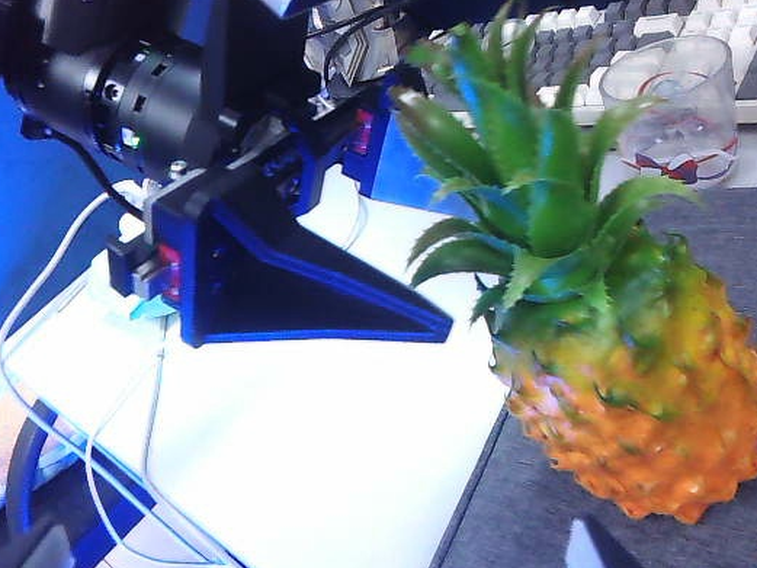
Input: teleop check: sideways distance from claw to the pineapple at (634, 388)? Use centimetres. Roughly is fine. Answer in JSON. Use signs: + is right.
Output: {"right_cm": 9}
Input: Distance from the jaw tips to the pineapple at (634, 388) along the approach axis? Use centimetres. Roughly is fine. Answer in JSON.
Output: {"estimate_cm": 11}
